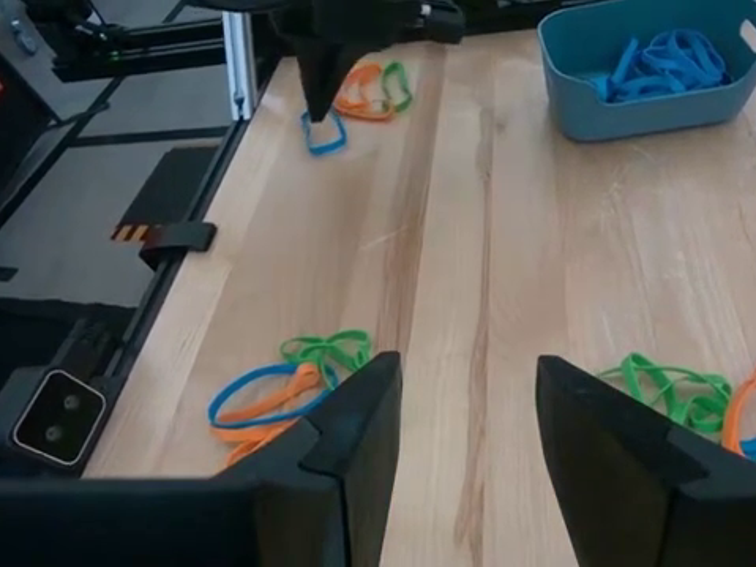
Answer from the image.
1. how much further forward from the gripper tips to the teal basket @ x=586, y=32
Tell me briefly.
Around 0.356 metres to go.
2. Looking at the image, does the teal basket sit to the right of the end effector? Reply YES or NO.
YES
3. Homework: in the wrist camera image, how far above or below the gripper axis is the teal basket? Answer in a sentence.
You need 0.102 metres up.
